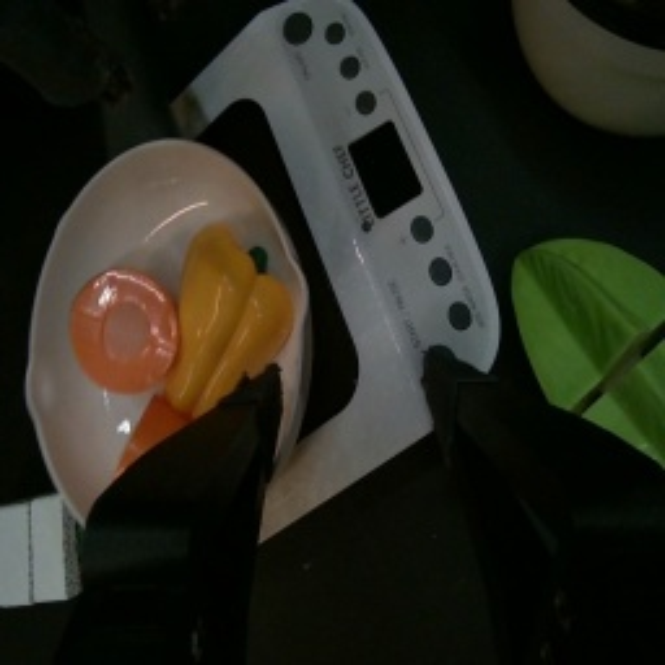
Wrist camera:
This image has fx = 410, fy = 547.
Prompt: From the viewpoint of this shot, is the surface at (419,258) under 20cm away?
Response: Yep

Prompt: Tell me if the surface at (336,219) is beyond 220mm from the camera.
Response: Nope

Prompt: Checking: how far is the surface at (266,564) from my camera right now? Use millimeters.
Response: The camera is 198mm from the surface at (266,564).

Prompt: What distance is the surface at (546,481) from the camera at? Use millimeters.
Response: Depth: 76mm.

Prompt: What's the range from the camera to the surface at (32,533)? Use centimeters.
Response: That's 20.0cm.

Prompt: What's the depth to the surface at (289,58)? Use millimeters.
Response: 175mm.

